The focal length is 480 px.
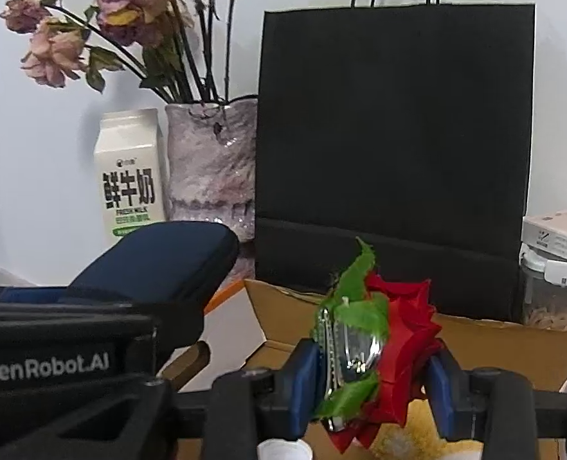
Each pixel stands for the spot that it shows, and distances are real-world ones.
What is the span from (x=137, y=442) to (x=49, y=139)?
0.903 metres

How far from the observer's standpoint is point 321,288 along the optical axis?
449 mm

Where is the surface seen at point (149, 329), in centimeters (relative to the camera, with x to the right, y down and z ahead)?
(-3.5, 2.5, 11.7)

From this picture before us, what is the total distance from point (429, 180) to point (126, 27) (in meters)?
0.302

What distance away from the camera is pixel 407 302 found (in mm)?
132

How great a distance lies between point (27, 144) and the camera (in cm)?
88.6

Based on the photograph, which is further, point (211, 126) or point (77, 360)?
point (211, 126)

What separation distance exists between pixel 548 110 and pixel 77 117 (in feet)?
2.384

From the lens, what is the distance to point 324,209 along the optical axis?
16.97 inches

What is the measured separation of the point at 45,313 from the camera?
0.111 meters

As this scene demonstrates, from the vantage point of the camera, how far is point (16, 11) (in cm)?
48.6

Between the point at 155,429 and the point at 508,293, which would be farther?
the point at 508,293

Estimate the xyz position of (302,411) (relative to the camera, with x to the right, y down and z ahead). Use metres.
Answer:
(0.003, 0.040, 0.100)

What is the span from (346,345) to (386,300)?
0.058 ft

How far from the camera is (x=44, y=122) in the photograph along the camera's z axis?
0.834 metres

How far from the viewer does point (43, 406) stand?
0.305 feet

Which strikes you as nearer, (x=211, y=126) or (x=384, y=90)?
(x=384, y=90)

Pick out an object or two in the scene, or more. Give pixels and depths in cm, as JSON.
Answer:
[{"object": "red-and-green foil flower ornament", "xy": [371, 346], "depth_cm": 12.5}, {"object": "cardboard box", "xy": [499, 340], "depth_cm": 35.6}, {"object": "yellow plush toy", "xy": [403, 449], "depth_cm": 27.6}, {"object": "white cap", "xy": [284, 459], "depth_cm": 29.7}]
